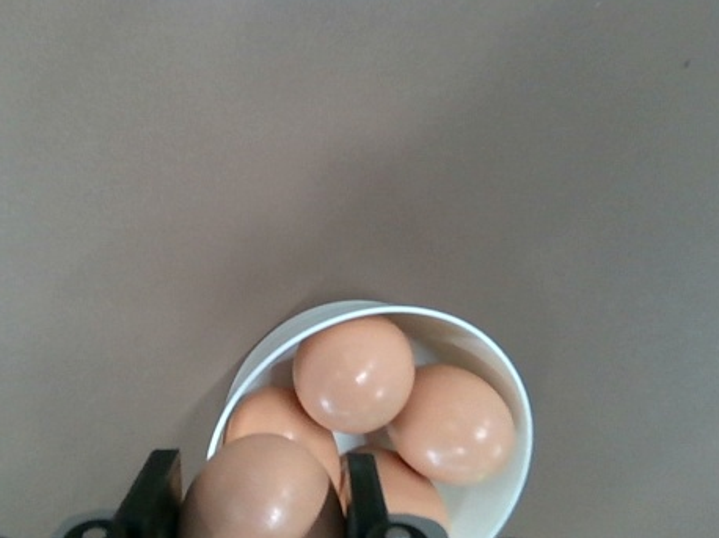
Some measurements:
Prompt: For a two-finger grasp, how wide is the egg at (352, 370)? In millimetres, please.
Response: A grasp on the egg at (352, 370) requires a jaw opening of about 40 mm.

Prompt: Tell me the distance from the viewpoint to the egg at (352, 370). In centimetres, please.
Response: Looking through the camera, the egg at (352, 370) is about 19.8 cm away.

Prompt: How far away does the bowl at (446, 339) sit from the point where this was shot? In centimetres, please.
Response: From the viewpoint of this photo, the bowl at (446, 339) is 22.7 cm away.

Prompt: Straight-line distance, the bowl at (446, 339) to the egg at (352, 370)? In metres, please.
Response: A straight line from the bowl at (446, 339) to the egg at (352, 370) would be 0.048 m long.

